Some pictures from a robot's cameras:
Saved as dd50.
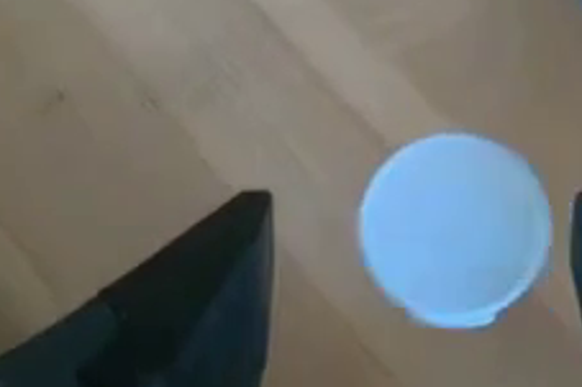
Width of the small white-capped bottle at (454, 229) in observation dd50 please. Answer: 2.6 centimetres
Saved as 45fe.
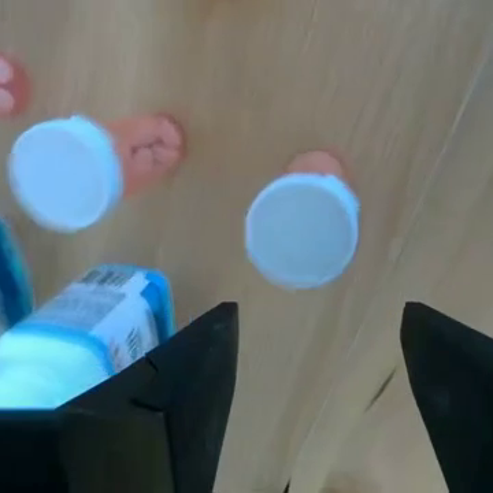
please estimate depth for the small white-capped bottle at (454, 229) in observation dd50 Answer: 11.4 centimetres
